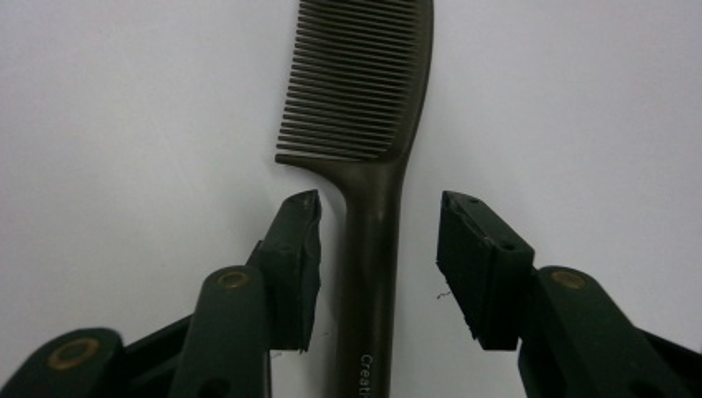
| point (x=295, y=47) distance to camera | 0.128 meters |
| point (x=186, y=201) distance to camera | 0.120 meters |
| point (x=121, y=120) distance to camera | 0.117 meters |
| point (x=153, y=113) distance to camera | 0.120 meters |
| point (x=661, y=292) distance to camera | 0.161 meters |
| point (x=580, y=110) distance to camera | 0.158 meters |
